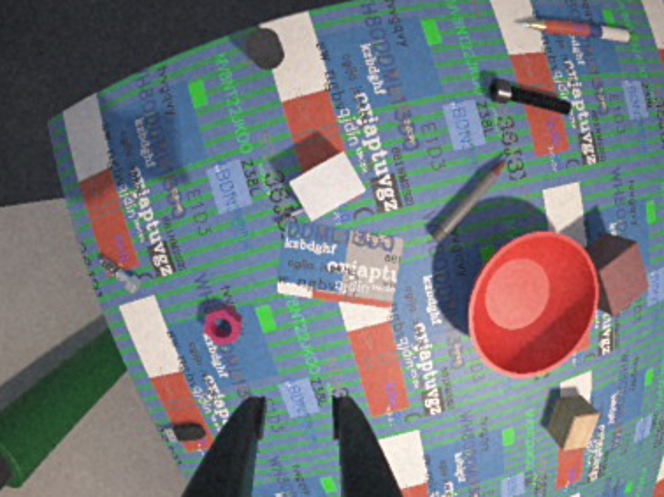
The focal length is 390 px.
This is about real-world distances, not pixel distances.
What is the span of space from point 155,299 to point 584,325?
0.34 m

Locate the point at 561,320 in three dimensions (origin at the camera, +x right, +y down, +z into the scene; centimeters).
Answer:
(18.5, 5.5, 27.8)

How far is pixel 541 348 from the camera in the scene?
0.28m

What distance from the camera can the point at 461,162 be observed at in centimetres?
27.3

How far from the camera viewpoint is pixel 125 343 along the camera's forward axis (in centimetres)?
29.8

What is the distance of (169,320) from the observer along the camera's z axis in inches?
11.57

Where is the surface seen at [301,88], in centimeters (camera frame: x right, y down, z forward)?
(-2.2, -11.4, 26.5)

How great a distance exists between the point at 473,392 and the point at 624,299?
14.9 cm

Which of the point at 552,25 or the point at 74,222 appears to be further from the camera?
the point at 74,222

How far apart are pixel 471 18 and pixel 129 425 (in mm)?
848

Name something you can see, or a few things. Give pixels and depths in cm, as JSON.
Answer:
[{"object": "block", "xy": [327, 187], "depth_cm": 24.8}, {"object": "pen", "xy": [468, 201], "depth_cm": 26.8}, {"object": "nut", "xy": [216, 331], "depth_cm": 28.9}, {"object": "card", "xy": [339, 264], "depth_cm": 28.5}, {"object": "bolt", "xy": [122, 276], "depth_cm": 27.8}, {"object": "bowl", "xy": [533, 304], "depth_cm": 28.8}]

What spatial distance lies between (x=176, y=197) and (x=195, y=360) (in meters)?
0.13

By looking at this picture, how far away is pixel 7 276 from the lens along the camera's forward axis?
47.3cm

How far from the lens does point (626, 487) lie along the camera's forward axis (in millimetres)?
336

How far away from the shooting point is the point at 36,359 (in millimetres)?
486

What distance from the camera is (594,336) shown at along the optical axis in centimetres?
29.8
